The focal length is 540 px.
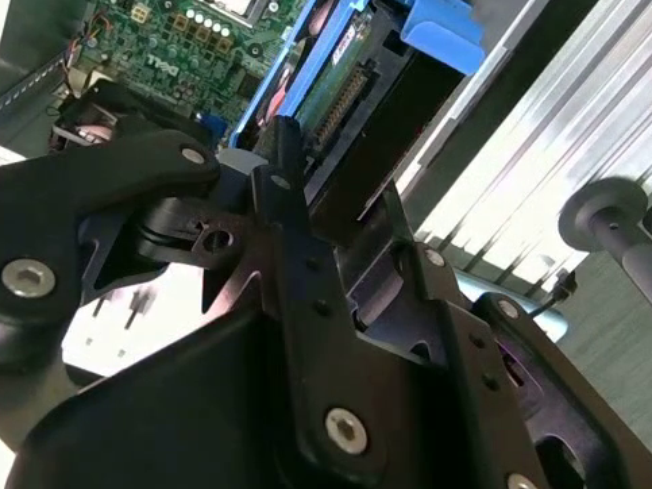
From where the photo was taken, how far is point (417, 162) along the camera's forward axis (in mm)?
308

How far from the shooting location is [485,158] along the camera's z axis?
0.50 metres

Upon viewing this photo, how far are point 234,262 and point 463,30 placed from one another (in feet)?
0.25

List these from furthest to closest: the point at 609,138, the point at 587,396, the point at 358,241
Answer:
the point at 609,138 → the point at 358,241 → the point at 587,396

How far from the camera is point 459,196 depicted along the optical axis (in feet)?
1.71

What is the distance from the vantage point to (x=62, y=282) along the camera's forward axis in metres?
0.07

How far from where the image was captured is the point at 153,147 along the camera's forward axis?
103 mm

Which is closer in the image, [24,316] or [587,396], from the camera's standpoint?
[24,316]

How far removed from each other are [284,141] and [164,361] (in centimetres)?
7.9

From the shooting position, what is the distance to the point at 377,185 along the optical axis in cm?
14.3

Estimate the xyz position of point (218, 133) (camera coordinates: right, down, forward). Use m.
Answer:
(-0.090, -0.093, 0.435)

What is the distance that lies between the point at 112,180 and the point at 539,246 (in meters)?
0.53

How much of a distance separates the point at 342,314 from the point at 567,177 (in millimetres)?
488

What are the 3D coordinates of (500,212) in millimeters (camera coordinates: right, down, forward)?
(169, -32, 533)

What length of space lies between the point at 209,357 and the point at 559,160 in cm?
49.6

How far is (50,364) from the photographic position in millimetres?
70

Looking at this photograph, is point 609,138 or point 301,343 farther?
point 609,138

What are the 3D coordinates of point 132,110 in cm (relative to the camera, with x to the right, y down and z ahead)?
(-13.5, -9.4, 36.0)

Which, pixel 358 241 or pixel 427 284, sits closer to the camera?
pixel 427 284

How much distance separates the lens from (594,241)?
545 mm

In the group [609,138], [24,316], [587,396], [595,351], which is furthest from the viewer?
[595,351]

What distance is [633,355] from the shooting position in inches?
75.47

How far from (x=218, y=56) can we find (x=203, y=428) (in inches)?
15.48
